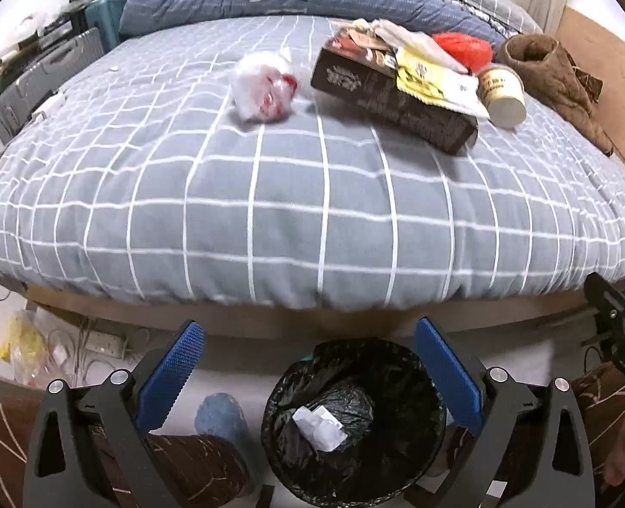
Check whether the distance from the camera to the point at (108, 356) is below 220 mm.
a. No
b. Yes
a.
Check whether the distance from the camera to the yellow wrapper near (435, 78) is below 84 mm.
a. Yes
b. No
b.
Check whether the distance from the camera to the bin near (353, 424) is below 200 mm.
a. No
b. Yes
a.
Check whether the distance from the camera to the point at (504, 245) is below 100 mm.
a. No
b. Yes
a.
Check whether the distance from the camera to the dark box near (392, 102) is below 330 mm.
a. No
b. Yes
b.
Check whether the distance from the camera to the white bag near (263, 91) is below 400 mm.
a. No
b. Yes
b.
